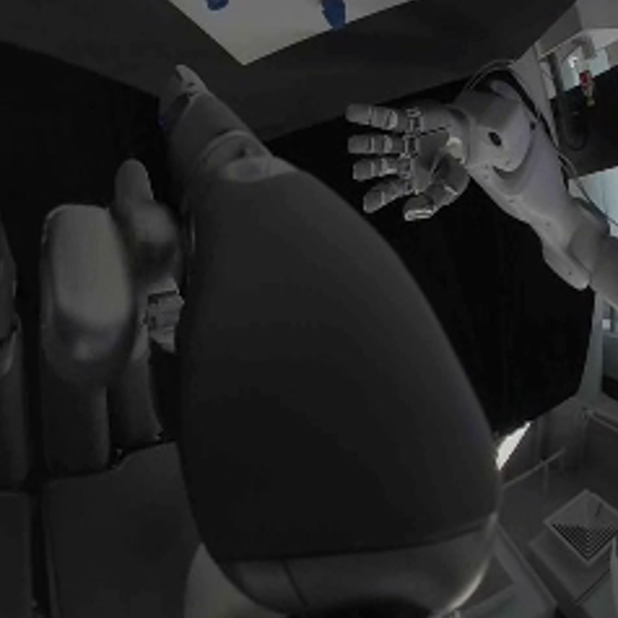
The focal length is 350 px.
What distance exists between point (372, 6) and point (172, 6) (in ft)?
0.67

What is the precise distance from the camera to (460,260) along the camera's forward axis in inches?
48.52

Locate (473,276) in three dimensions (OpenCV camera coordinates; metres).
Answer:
(0.615, -0.076, 1.254)

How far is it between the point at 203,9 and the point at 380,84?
1.419 ft

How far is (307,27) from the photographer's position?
30.9 centimetres

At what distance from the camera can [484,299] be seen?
1272 millimetres

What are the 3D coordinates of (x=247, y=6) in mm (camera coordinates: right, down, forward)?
(-42, -202, 243)

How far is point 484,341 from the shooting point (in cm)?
129.5

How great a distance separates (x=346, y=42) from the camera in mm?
377

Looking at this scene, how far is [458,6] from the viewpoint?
0.34 m

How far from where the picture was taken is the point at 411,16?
0.35 m

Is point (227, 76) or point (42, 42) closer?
point (42, 42)

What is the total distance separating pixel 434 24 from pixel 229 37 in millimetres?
274

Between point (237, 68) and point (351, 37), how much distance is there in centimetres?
14.3

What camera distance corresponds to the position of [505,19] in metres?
0.40

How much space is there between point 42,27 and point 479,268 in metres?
1.38

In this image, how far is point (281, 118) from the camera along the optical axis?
2.050 ft

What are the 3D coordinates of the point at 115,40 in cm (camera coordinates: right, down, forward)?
(-15.7, -18.1, 22.3)

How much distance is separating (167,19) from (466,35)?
427 mm
